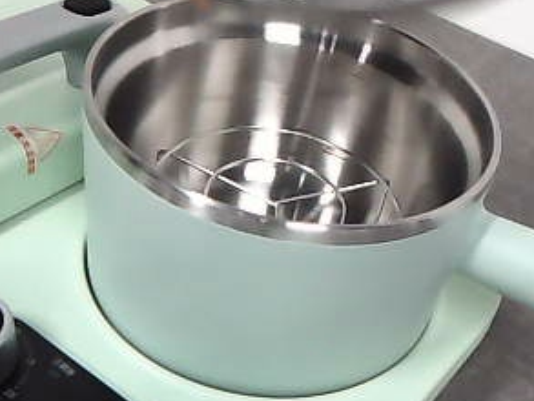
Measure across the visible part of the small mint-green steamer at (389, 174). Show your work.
Physical span ≈ 14.4 cm
Edge pixels: (389, 26), (389, 367)
Apparent span = 367 − 26 = 341 px
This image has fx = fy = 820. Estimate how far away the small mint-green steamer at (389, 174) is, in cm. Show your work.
Distance = focal length × physical span ÷ apparent span = 820 × 14.4 ÷ 341 = 34.6 cm
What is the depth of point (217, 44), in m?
0.348
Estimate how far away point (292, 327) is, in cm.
28.2
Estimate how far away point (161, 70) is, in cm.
33.5
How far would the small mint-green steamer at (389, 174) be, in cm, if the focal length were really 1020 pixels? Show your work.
Distance = focal length × physical span ÷ apparent span = 1020 × 14.4 ÷ 341 = 43.1 cm
